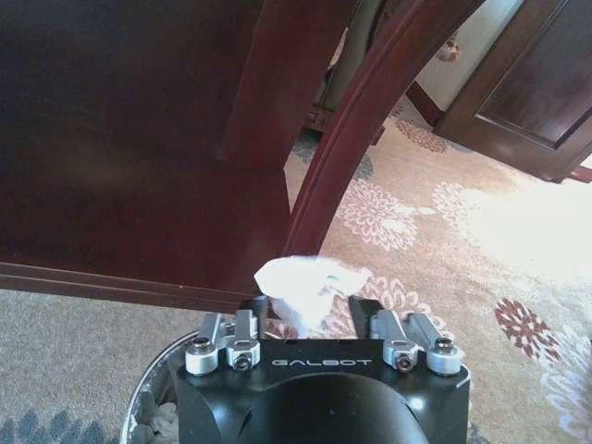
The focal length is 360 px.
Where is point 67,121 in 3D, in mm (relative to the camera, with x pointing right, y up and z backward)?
(-437, 200, -701)

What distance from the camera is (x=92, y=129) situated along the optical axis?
717 mm

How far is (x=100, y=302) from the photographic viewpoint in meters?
0.590

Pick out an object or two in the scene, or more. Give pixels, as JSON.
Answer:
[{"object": "white crumpled scrap", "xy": [303, 287]}]

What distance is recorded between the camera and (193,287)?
59.2cm

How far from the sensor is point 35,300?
1.823ft

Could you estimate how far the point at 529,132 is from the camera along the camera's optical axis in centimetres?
187.0

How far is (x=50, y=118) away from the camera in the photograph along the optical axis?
27.31 inches

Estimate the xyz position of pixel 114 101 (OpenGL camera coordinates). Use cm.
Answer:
(-33.9, 23.5, -68.7)

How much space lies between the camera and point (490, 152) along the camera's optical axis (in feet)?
6.192

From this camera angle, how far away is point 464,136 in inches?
73.00
